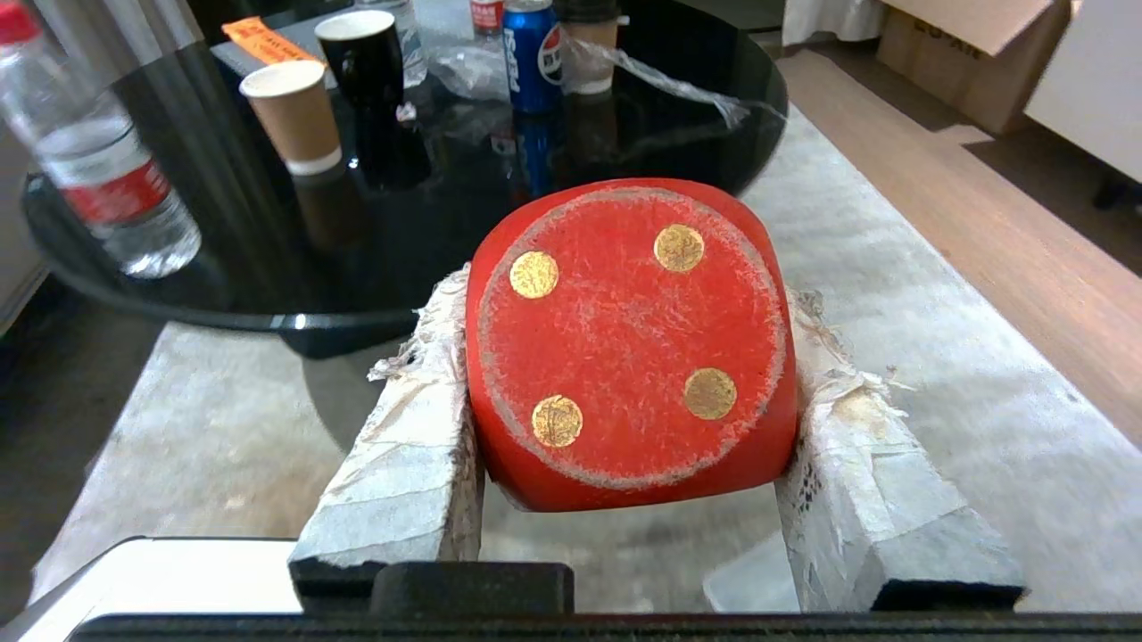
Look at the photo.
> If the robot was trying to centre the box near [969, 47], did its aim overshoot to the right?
No.
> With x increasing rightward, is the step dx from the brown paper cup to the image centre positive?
Yes.
